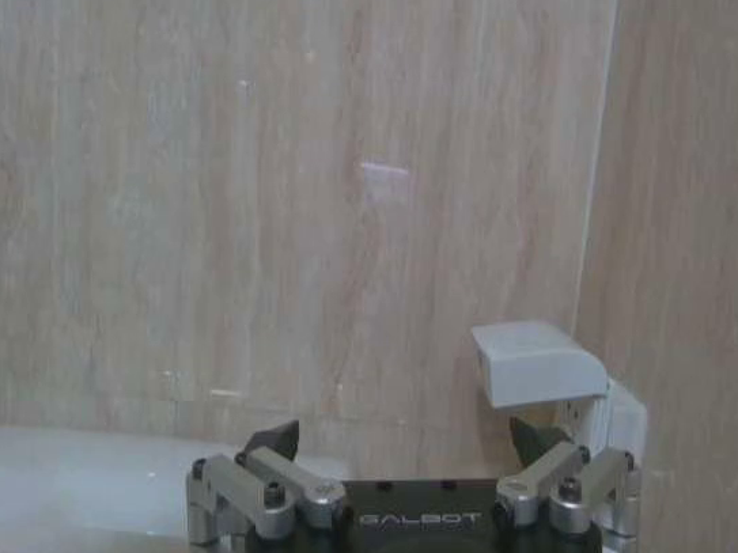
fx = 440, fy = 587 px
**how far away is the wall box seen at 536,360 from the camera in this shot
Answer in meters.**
~0.385 meters.

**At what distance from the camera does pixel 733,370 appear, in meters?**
~0.301 meters.

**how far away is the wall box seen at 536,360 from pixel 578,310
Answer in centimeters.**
~17.4 centimeters.

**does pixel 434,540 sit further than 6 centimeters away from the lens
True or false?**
True.

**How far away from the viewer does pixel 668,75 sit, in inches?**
~16.0 inches.

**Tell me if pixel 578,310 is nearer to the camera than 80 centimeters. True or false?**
True.

